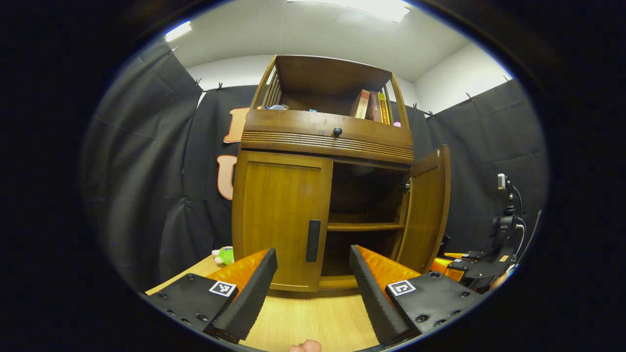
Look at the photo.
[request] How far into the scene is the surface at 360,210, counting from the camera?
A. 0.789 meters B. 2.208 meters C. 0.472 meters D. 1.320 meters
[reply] A
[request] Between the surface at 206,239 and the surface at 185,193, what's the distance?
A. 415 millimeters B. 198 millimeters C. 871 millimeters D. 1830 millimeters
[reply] A
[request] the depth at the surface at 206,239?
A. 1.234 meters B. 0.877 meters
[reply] B
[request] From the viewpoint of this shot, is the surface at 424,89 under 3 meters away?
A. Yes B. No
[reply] A
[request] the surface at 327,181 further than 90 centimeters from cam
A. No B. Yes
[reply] A
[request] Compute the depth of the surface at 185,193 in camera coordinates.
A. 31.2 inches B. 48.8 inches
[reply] A
